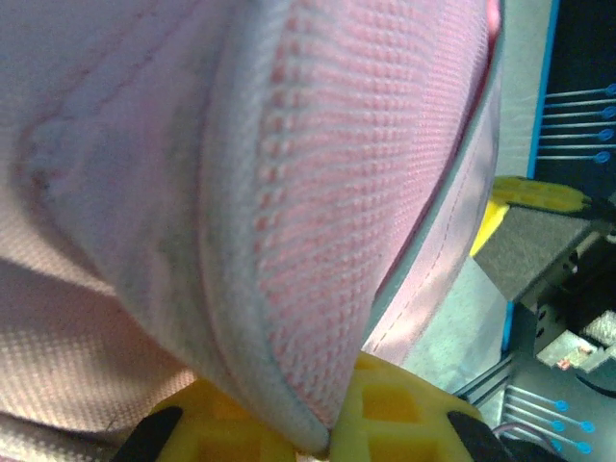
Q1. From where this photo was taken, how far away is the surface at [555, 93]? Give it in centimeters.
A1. Approximately 65.7cm

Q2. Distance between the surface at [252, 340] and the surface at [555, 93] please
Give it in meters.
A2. Approximately 0.794m

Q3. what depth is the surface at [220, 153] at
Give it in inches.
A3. Approximately 2.0in

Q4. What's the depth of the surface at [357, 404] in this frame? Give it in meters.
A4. Approximately 0.066m

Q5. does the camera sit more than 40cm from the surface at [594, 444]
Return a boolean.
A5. True

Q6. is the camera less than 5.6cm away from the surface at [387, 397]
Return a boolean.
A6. False

